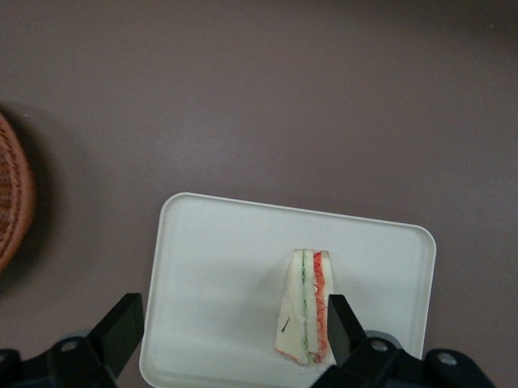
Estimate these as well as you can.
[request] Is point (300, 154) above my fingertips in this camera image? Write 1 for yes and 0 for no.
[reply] 1
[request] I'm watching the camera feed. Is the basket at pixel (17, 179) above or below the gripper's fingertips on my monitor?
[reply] above
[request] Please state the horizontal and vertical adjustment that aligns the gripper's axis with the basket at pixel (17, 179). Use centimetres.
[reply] left 27.4 centimetres, up 3.9 centimetres
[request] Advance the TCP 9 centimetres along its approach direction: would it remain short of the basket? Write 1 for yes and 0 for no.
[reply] 1
